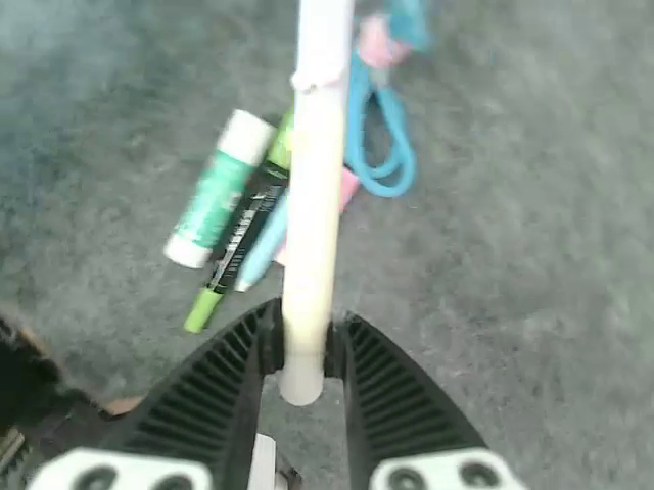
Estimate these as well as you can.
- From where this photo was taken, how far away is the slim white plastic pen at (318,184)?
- Approx. 121 mm
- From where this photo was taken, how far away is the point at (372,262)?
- Approx. 256 mm
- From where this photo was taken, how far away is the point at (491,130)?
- Approx. 252 mm
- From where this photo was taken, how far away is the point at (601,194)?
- Approx. 262 mm
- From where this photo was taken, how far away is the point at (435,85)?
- Approx. 246 mm
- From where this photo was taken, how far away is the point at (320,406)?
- Approx. 259 mm
